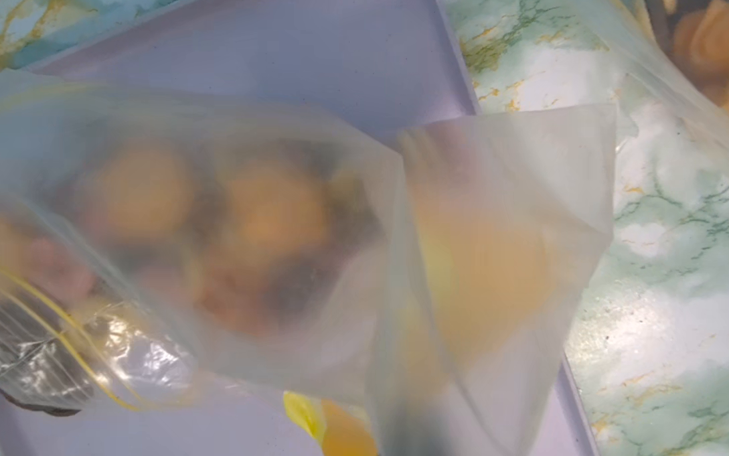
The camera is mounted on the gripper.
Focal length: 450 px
depth at the point at column 265, row 32 ... 0.205 metres
camera range to the point at column 355, row 12 ... 0.200 metres
direct distance the point at column 2, row 428–the point at column 702, row 70 ... 0.370 metres
measured depth of the point at column 207, row 433 ... 0.253 metres
spatial distance the point at column 637, row 130 to the point at column 47, row 61 ... 0.281 metres
the point at column 47, row 61 depth (from camera) ... 0.217 metres
more remote of the point at column 637, row 130 and the point at column 702, row 70 ... the point at column 637, row 130
the point at column 2, row 428 range from camera ... 0.259 metres
